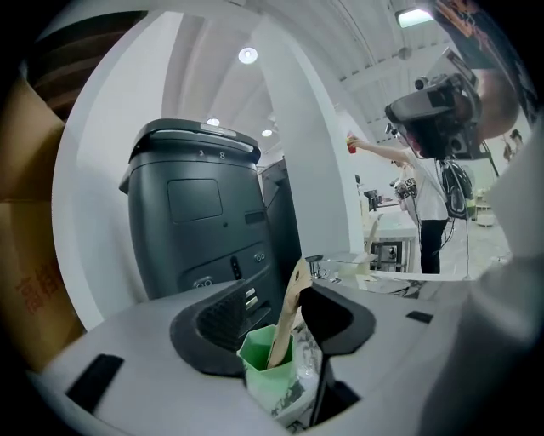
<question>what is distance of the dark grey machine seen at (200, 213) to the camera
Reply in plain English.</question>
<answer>It's about 36.2 cm away.</answer>
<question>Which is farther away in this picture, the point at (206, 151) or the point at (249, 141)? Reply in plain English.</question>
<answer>Farther: the point at (249, 141)</answer>
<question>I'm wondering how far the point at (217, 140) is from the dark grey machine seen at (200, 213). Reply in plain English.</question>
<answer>About 25.4 cm.</answer>
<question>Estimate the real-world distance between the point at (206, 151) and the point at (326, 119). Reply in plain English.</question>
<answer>I get 46.6 cm.</answer>
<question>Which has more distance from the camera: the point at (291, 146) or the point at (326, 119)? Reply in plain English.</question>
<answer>The point at (291, 146) is farther.</answer>
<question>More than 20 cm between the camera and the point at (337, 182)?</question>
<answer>yes</answer>
